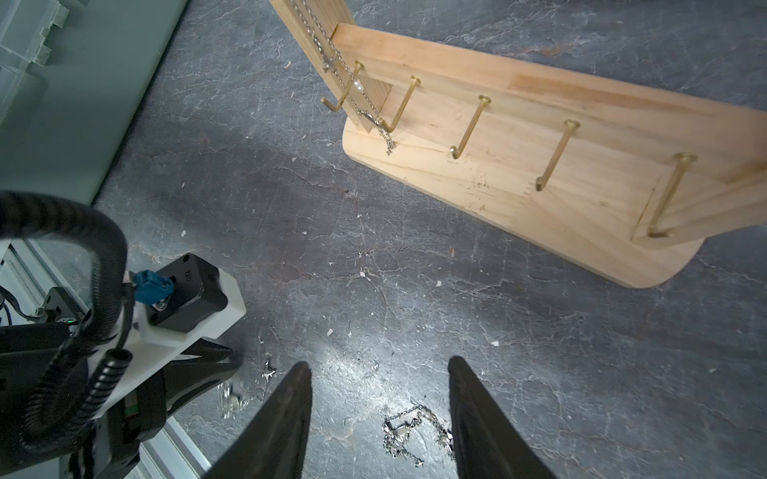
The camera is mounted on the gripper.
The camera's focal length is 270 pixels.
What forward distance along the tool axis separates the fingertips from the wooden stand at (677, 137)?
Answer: 4.4 centimeters
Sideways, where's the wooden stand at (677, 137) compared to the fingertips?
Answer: 11.3 centimeters to the right
